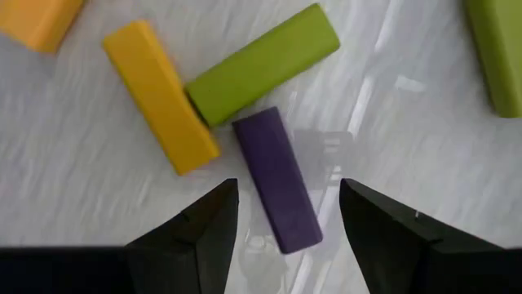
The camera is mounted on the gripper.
If the yellow block at [159, 93] were pushed directly away from the centre of the photo, which way would it move in the image, right or left?
a. right
b. left
Answer:
b
Would sliding the yellow block at [159, 93] a little rightward in the image bring it nearer to the green block at [261, 60]?
a. yes
b. no
Answer:
a
After mirroring the image top-to-bottom, which would appear higher, the purple block at [277, 180] or the green block at [261, 60]?
a. the green block
b. the purple block
Answer:
b
